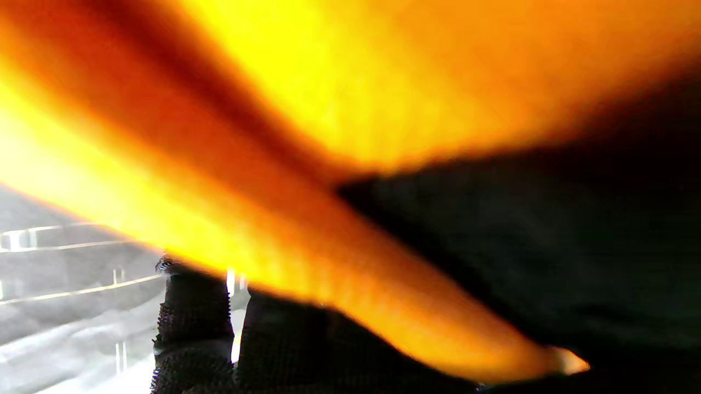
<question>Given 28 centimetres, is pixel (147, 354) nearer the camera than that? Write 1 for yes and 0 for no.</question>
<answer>0</answer>
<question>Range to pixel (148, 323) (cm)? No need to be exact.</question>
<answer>60</answer>
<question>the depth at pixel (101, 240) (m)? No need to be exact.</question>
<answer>0.51</answer>
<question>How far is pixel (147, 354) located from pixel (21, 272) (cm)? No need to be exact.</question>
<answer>28</answer>
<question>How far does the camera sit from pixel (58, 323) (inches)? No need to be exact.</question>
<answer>19</answer>
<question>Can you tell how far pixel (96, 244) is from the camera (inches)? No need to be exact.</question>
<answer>20</answer>
